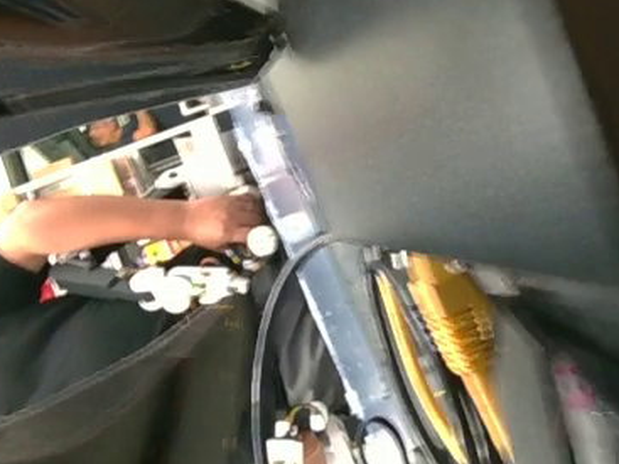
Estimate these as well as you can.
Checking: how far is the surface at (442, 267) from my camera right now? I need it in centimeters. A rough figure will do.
14 cm.

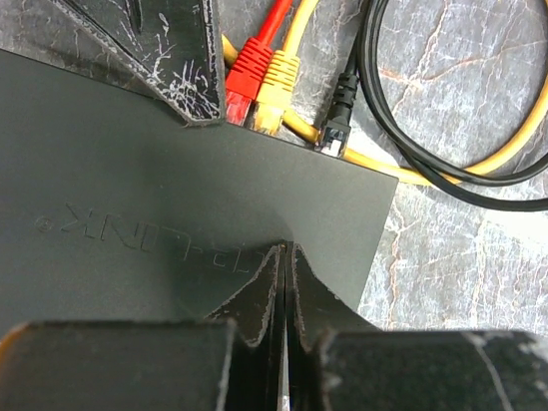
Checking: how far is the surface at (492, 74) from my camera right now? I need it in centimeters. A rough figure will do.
18 cm.

